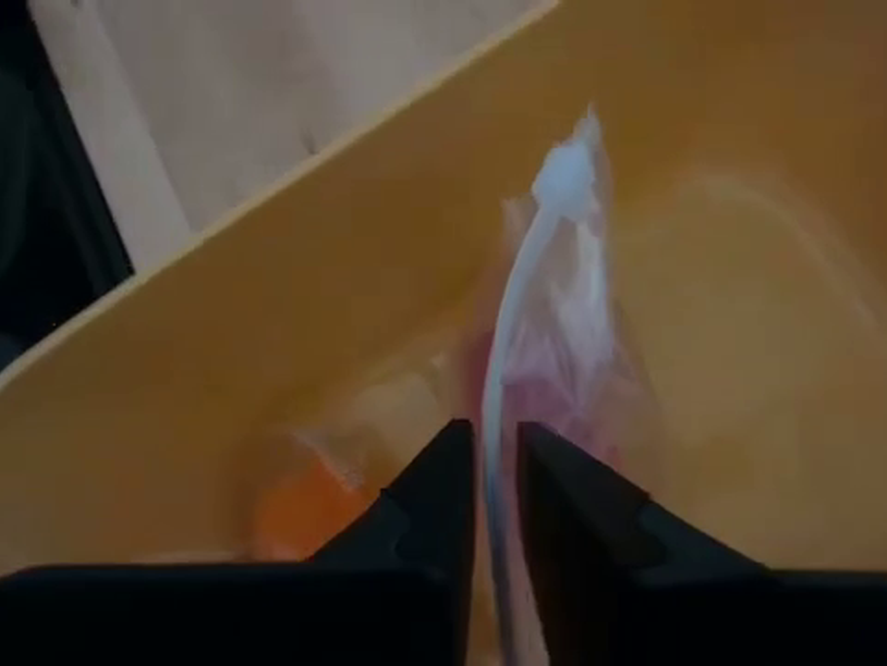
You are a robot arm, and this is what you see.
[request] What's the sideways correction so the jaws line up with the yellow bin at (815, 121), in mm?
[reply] Looks like 109 mm right.
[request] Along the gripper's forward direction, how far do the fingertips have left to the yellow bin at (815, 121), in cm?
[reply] About 10.9 cm along the axis.
